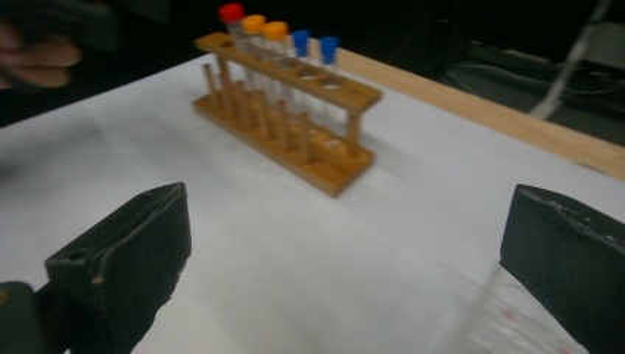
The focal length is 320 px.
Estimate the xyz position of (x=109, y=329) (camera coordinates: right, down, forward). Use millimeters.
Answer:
(-37, 28, 58)

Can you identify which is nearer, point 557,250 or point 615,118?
point 557,250

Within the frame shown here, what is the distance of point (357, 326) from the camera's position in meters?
0.22

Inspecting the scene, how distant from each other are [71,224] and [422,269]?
0.31m

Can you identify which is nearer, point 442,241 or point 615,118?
point 442,241

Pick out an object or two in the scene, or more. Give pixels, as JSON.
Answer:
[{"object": "tube rack", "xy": [288, 111]}]

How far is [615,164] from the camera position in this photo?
356 mm

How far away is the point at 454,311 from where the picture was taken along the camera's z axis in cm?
22.6

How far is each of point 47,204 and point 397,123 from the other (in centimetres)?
38.5

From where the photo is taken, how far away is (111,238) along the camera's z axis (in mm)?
61

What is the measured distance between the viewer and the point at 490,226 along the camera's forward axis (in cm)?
27.8

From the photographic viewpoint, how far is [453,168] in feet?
1.09

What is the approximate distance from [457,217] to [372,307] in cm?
11.9

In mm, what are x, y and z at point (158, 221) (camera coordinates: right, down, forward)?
(-35, 10, 72)

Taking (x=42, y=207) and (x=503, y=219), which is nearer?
(x=503, y=219)

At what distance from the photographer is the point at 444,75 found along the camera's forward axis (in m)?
1.74

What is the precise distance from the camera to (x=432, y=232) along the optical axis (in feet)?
0.90

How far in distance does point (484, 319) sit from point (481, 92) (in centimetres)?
167.2
